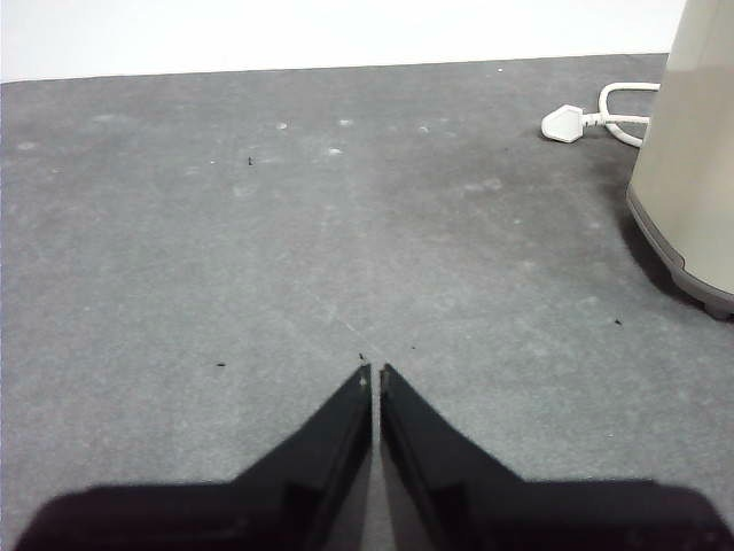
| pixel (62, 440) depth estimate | 236 millimetres |
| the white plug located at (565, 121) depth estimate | 498 millimetres |
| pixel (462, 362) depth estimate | 272 millimetres |
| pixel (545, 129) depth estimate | 502 millimetres |
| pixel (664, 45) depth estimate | 732 millimetres |
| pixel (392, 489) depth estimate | 111 millimetres |
